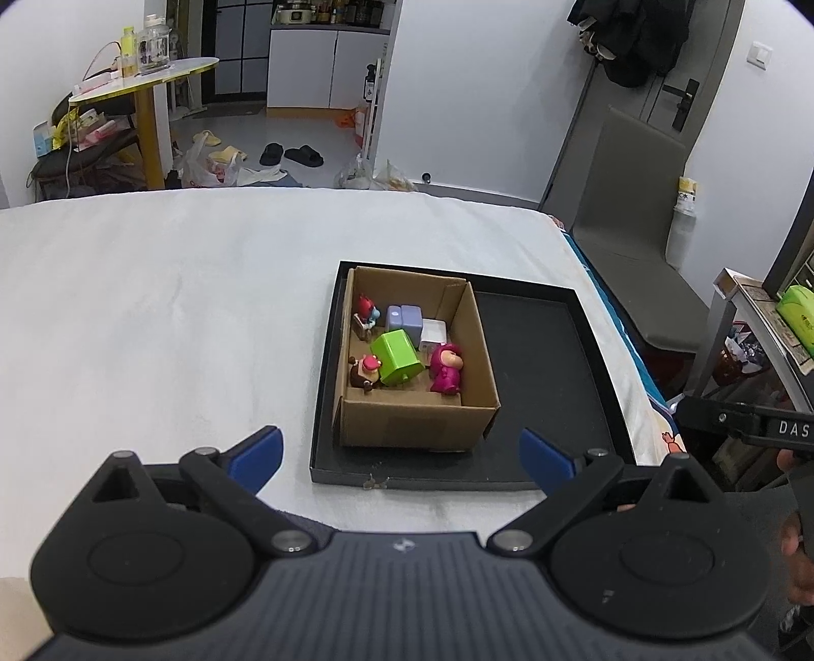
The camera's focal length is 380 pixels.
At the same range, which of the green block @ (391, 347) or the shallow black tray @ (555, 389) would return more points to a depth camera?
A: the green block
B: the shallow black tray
B
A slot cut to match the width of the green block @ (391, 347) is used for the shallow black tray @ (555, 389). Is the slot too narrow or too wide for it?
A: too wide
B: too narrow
B
